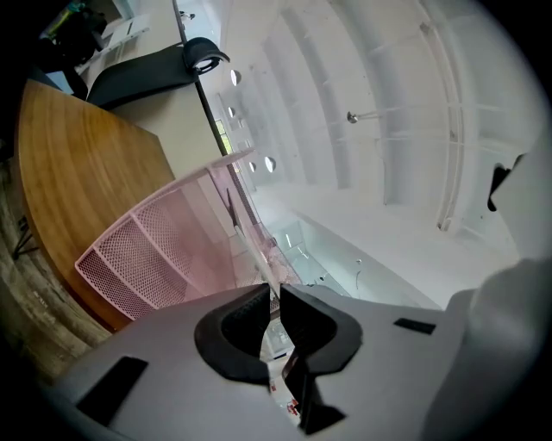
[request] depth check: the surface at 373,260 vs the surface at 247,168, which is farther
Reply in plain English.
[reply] I'd go with the surface at 247,168.
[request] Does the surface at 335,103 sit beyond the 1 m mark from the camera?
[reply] yes
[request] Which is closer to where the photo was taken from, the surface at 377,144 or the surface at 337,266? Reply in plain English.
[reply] The surface at 377,144, it seems.
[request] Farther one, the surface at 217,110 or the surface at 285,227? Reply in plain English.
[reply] The surface at 217,110 is further away.
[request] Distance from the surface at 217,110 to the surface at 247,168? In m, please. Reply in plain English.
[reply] Just about 3.46 m.
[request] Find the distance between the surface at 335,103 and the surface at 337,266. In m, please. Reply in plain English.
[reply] Somewhere around 4.21 m.
